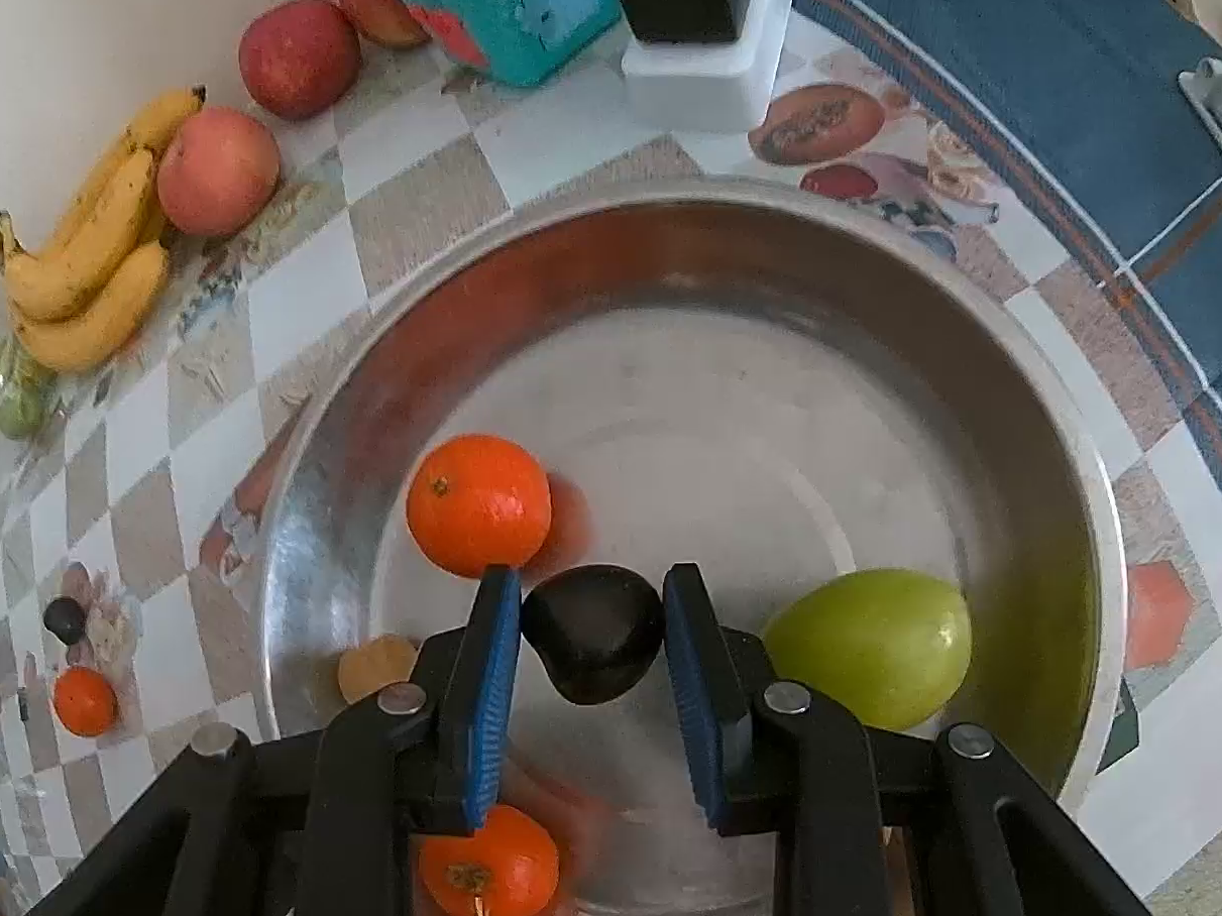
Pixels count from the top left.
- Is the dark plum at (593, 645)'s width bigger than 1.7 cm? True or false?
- true
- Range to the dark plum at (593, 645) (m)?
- about 0.114 m
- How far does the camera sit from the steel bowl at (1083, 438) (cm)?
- about 10.5 cm
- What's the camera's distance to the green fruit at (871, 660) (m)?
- about 0.110 m
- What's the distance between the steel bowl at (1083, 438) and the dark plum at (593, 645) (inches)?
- about 4.6 in
